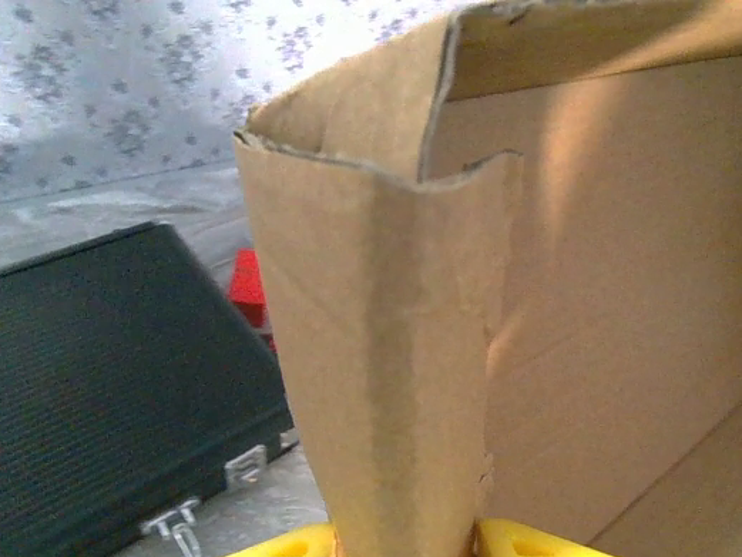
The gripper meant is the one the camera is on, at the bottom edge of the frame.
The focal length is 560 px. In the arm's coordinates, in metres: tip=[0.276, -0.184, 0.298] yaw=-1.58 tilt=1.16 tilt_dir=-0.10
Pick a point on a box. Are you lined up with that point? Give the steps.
Box: pixel (425, 267)
Where the gripper would land if it went straight down: (409, 553)
Offset right in the image ≈ -0.010 m (as if seen from straight overhead; perspective puts the point's pixel right of the landing spot)
Offset up in the image ≈ 0.008 m
Image right, in the arm's axes = (cos(yaw), sin(yaw)) = (cos(-1.58), sin(-1.58)) = (-0.009, -1.000)
Image up, in the arm's axes = (-sin(yaw), cos(yaw)) = (1.000, -0.009)
Move = offset right · image right + offset up · image up = -0.010 · (-0.009, -1.000) + 0.008 · (1.000, -0.009) = (0.008, 0.010) m
Goal = tip + move = (0.276, -0.184) + (0.008, 0.010) = (0.284, -0.174) m
Distance to move = √(0.008² + 0.010²) = 0.013 m
Lined up (within 0.02 m)? 0.013 < 0.02, so yes
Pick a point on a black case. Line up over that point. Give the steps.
Black case: pixel (104, 378)
Where the gripper would land if it went straight down: (409, 553)
Offset right in the image ≈ -0.147 m
Offset up in the image ≈ 0.169 m
Image right, in the arm's axes = (cos(yaw), sin(yaw)) = (cos(-1.58), sin(-1.58)) = (-0.009, -1.000)
Image up, in the arm's axes = (-sin(yaw), cos(yaw)) = (1.000, -0.009)
Move = offset right · image right + offset up · image up = -0.147 · (-0.009, -1.000) + 0.169 · (1.000, -0.009) = (0.170, 0.145) m
Goal = tip + move = (0.276, -0.184) + (0.170, 0.145) = (0.446, -0.039) m
Distance to move = √(0.170² + 0.145²) = 0.223 m
Already lined up (within 0.02 m)? 0.223 ≥ 0.02, so no
